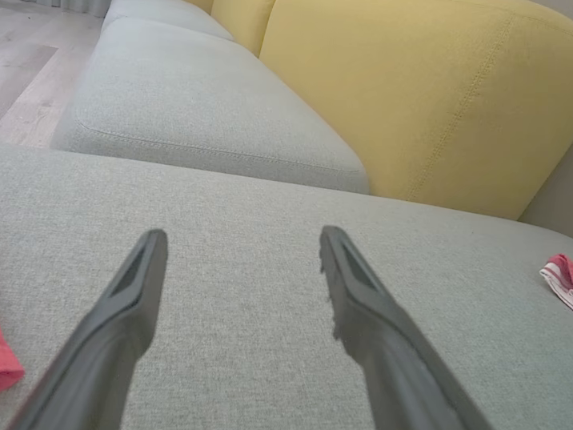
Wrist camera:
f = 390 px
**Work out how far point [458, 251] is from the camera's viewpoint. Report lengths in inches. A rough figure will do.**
18in

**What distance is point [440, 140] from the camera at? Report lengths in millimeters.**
705mm

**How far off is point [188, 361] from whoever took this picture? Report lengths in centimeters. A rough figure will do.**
22cm

